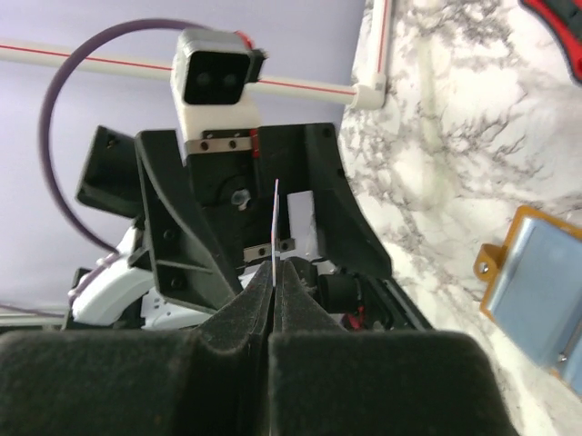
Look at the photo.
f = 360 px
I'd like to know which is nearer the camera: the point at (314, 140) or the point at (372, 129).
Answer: the point at (314, 140)
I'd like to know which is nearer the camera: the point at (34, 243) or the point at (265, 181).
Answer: the point at (265, 181)
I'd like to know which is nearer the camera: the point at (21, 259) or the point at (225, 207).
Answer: the point at (225, 207)
